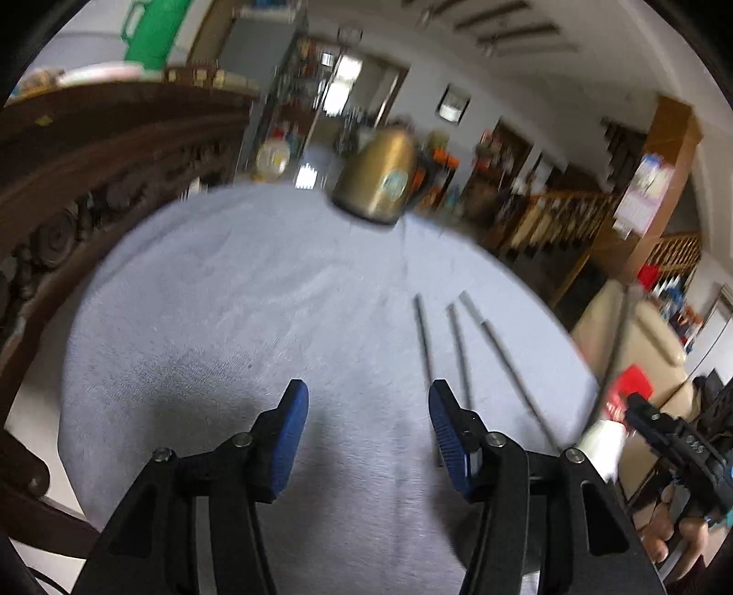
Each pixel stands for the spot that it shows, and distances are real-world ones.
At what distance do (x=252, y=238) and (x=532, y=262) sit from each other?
328.0 centimetres

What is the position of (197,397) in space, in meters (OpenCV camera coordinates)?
(-0.124, 0.061, 0.174)

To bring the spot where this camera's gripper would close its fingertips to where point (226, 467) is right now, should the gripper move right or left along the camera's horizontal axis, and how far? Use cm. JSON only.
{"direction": "left", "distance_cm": 3.8}

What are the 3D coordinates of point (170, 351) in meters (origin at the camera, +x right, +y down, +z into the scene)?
(-0.160, 0.030, 0.190)

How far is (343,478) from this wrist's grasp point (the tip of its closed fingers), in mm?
92

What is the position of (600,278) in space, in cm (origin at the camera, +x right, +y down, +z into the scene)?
(195.6, -30.1, 172.1)

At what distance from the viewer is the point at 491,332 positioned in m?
0.410

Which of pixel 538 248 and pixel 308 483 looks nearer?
pixel 308 483

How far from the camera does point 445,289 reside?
461mm

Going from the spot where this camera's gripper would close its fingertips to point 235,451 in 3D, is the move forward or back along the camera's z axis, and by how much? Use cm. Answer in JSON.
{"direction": "back", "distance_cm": 6.2}

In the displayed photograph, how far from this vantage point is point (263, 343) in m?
0.238

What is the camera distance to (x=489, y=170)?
14.003ft

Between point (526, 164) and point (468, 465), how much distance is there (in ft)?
19.474

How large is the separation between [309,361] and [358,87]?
16.056 feet

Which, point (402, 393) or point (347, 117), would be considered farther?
point (347, 117)

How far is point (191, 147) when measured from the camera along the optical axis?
379mm

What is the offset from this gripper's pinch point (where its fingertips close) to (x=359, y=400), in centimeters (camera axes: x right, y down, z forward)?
(-0.4, 3.8, 10.1)

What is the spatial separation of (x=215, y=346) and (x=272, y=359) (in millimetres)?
52

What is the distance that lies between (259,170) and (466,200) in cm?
364.8

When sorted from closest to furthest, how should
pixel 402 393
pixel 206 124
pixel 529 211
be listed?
pixel 402 393
pixel 206 124
pixel 529 211

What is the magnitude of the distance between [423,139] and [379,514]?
483.8cm

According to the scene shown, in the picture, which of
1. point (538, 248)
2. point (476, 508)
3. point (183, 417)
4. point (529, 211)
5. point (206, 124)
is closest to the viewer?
point (183, 417)

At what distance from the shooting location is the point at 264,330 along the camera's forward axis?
0.250 m

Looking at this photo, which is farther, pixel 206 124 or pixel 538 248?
pixel 538 248

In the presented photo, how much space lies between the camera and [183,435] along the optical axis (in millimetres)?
149

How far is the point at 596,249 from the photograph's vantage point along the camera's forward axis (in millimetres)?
1675

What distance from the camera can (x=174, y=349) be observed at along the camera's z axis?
0.193 meters
